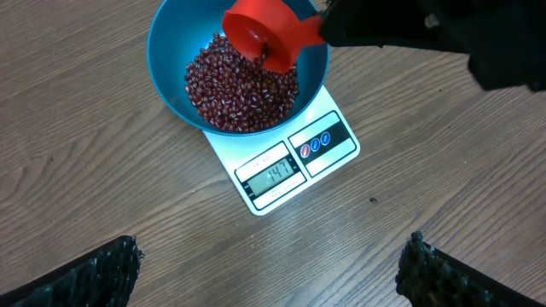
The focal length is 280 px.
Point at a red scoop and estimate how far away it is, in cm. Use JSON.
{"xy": [260, 22], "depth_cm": 18.9}
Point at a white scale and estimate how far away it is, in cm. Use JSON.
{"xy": [275, 161], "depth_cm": 32.2}
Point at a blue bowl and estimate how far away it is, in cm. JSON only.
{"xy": [186, 22], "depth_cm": 28.8}
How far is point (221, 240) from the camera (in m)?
0.324
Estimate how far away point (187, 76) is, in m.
0.301
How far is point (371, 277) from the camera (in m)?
0.327
